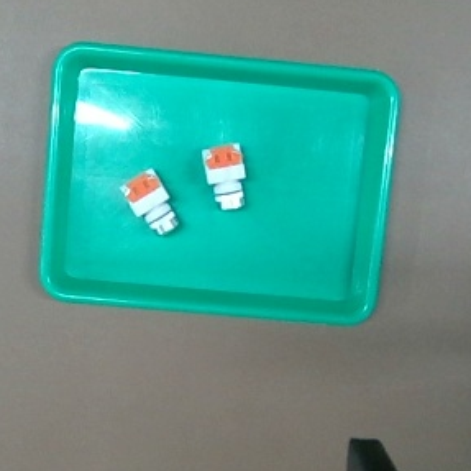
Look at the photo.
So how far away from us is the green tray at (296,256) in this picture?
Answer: Roughly 0.66 metres.
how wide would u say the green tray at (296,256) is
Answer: Roughly 0.34 metres.
